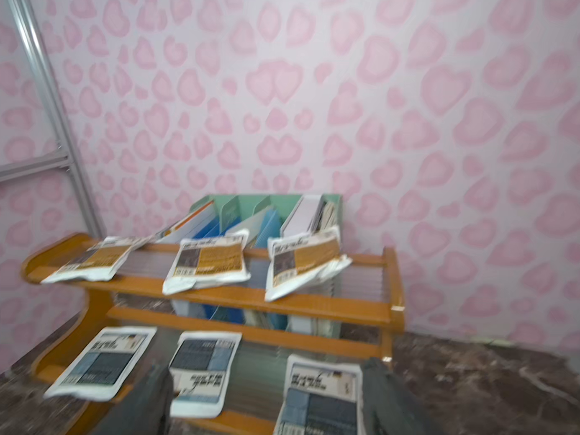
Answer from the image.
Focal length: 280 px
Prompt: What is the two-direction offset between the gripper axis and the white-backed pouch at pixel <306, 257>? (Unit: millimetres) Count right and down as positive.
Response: 43, 90

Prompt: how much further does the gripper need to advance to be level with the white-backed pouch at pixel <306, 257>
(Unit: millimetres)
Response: 195

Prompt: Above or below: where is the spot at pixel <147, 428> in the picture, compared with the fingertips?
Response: below

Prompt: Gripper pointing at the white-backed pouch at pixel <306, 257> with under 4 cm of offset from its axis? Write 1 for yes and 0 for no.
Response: 0

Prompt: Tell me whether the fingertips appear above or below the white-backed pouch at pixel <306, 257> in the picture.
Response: below

